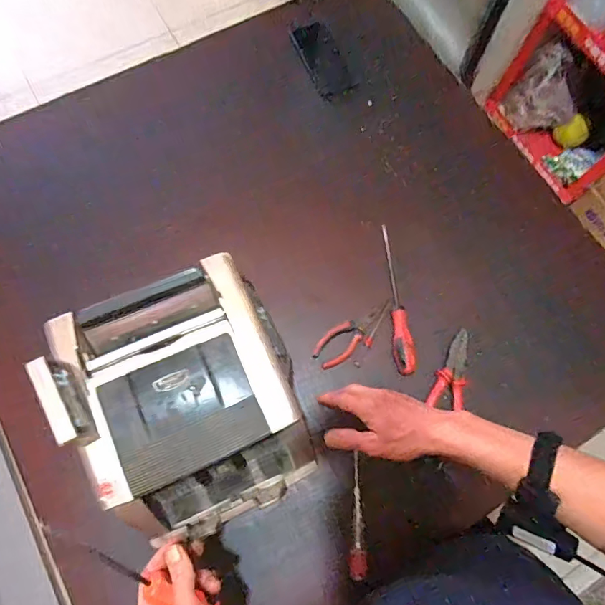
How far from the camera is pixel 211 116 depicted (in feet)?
3.10

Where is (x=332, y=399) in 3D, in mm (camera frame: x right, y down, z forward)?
(39, 124, 571)

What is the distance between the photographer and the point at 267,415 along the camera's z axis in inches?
20.16

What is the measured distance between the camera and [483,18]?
4.088 feet

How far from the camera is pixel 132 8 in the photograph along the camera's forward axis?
185.9cm

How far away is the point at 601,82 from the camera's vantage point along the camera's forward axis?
1222 millimetres

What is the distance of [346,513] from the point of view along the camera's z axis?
0.62 metres

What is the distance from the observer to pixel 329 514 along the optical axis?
0.62 meters

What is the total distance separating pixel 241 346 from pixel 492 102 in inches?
54.83

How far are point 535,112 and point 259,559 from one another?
1.50 meters

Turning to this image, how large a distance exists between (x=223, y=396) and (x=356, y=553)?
0.30 meters

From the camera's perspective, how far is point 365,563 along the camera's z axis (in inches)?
23.39

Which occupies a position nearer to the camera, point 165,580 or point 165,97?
point 165,580

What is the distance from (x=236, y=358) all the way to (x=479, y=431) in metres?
0.28

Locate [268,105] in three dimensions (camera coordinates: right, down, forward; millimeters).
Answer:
(-72, -414, 940)

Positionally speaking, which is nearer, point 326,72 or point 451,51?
point 326,72

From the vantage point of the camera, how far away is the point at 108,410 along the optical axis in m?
0.49

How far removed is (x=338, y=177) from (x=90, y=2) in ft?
5.46

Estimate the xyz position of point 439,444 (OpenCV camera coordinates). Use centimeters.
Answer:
(14.5, 15.0, 47.1)

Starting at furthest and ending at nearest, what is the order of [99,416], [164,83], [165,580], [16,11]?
[16,11] > [164,83] > [99,416] > [165,580]

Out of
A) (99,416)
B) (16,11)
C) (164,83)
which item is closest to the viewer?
(99,416)

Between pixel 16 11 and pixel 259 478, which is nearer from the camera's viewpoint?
pixel 259 478

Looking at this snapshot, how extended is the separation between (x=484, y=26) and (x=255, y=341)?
124.1 cm
